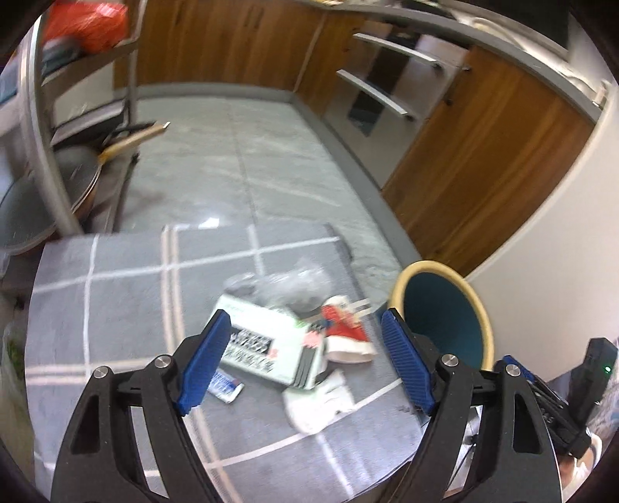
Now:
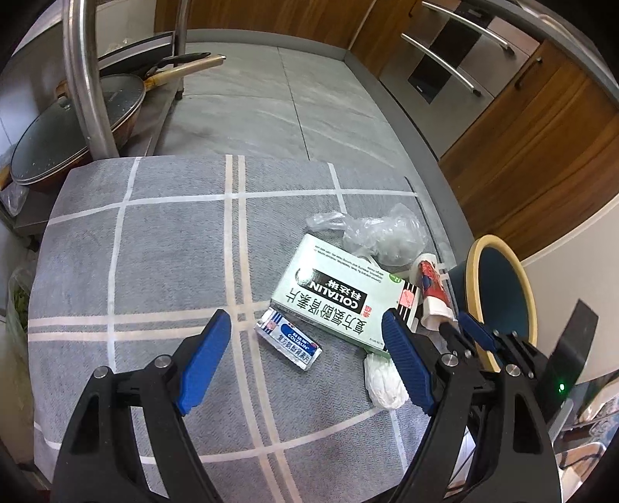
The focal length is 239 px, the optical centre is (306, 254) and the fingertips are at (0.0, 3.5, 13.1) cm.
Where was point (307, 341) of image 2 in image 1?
[230, 379]
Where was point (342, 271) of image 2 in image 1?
[251, 322]
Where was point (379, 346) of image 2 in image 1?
[288, 381]
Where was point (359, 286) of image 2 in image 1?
[267, 333]
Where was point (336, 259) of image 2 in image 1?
[245, 314]
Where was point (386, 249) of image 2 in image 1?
[293, 299]
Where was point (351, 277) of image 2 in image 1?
[259, 327]
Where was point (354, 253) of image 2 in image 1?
[266, 305]
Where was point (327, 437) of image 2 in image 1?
[260, 457]
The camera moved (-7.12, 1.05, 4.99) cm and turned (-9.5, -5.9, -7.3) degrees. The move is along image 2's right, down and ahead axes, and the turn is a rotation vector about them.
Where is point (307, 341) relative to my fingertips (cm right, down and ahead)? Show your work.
Match in image 1: (230, 379)
Lens distortion: too large to triangulate
Depth ~ 18.9 cm
Right of the camera ~ 0.1 cm
Down from the camera ~ 7.3 cm
From the fingertips = (right, down, depth) - fingertips = (0.1, 7.3, 18.9) - (0.0, 3.5, 13.1) = (0.1, 3.8, 5.8) cm
Would the fingertips close on that exact spot? no
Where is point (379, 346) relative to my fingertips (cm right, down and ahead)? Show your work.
Match in image 1: (288, 381)
Lens distortion: too large to triangulate
Depth ~ 18.8 cm
Right of the camera ~ 6.3 cm
Down from the camera ~ 8.0 cm
From the fingertips = (right, down, depth) - fingertips = (6.3, 8.0, 18.8) - (0.0, 3.5, 13.1) = (6.3, 4.5, 5.7) cm
Would the fingertips close on that exact spot? no
